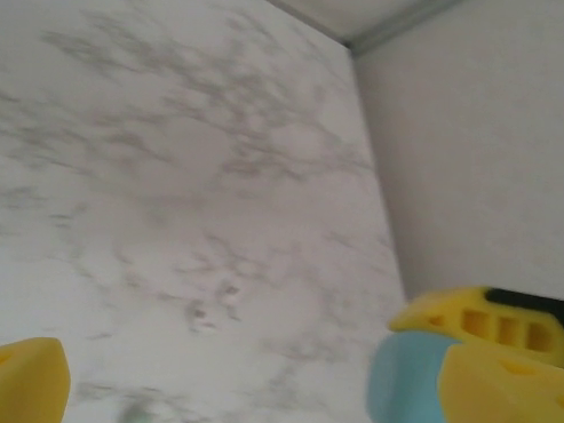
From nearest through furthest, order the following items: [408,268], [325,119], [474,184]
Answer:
[325,119]
[474,184]
[408,268]

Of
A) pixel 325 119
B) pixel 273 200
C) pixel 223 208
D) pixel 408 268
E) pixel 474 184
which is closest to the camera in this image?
pixel 223 208

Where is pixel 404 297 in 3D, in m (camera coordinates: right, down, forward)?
(0.198, 0.141, 0.736)

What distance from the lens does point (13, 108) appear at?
1.014ft

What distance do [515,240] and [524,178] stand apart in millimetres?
95

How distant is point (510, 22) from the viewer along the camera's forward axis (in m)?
0.720

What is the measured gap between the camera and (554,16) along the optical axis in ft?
2.249

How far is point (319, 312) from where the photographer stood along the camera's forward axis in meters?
0.540

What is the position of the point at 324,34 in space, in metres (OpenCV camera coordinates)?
(0.069, -0.294, 0.757)

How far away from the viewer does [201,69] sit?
48.5 centimetres

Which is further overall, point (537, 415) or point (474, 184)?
point (474, 184)

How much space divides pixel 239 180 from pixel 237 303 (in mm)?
135

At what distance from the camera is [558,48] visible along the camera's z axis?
0.682m

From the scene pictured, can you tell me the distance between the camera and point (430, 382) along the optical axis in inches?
6.13

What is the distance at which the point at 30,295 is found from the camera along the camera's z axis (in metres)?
0.285

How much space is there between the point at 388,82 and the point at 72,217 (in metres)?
0.667

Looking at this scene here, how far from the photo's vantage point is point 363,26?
0.828 meters

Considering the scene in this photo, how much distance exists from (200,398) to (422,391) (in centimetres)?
26.5

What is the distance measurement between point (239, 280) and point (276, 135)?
20.7 cm

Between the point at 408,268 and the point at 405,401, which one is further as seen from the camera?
the point at 408,268

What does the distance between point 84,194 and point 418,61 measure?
661 millimetres

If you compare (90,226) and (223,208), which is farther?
(223,208)

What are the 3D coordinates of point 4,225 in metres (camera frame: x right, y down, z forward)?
(-0.185, 0.009, 0.283)
